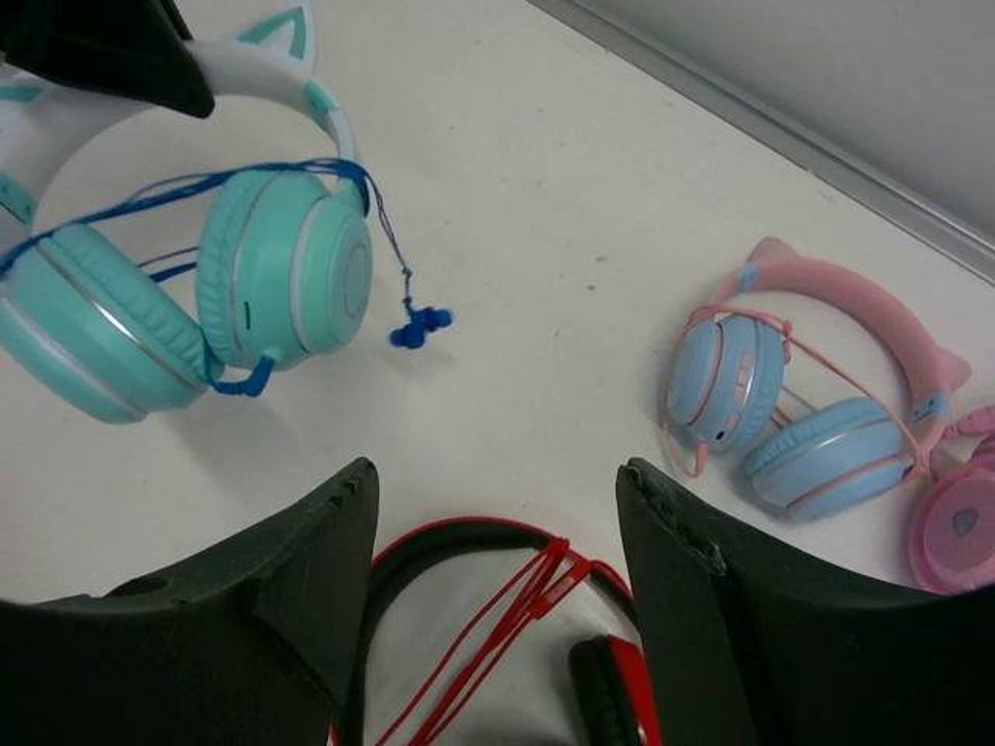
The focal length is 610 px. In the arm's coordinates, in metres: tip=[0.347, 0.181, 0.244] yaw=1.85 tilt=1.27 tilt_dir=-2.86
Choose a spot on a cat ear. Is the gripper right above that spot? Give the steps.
Cat ear: pixel (285, 31)
Where the gripper would land: (516, 581)
Gap right in the picture ≈ -0.107 m
Gap up in the picture ≈ 0.242 m
Picture right, in the arm's axes = (cos(yaw), sin(yaw)) = (cos(1.85), sin(1.85)) = (-0.276, 0.961)
Picture up, in the arm's axes = (-sin(yaw), cos(yaw)) = (-0.961, -0.276)
Move = gap right * picture right + gap up * picture up = -0.107 * (-0.276, 0.961) + 0.242 * (-0.961, -0.276) = (-0.203, -0.170) m
Goal = tip + move = (0.347, 0.181) + (-0.203, -0.170) = (0.144, 0.011) m
Length of the move = sqrt((-0.203)^2 + (-0.170)^2) = 0.265 m
Lined up (within 0.02 m)? 0.265 >= 0.02, so no
